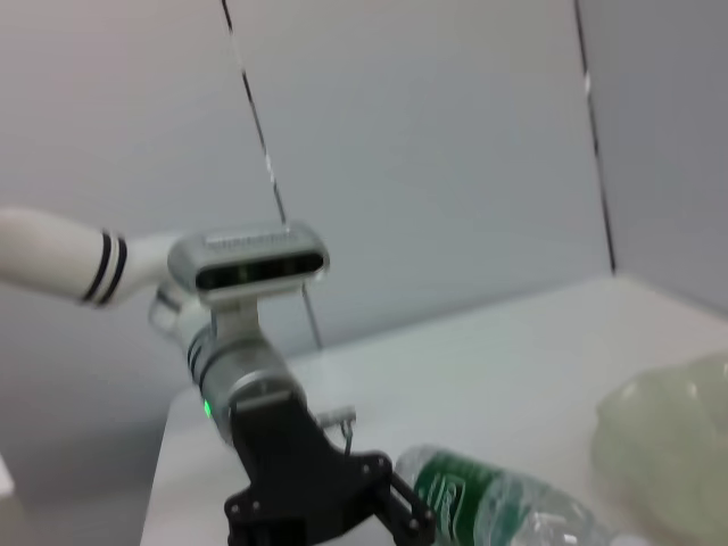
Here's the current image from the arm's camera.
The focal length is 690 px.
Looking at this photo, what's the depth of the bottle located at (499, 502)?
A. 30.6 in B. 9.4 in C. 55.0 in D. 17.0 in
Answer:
D. 17.0 in
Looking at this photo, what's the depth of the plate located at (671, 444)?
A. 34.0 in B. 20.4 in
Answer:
B. 20.4 in
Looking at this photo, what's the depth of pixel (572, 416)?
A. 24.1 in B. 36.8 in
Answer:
A. 24.1 in
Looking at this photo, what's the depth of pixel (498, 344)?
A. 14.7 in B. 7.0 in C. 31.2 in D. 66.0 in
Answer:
C. 31.2 in
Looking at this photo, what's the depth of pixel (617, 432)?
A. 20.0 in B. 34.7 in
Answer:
A. 20.0 in
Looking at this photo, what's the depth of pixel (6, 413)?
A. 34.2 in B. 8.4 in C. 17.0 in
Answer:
A. 34.2 in
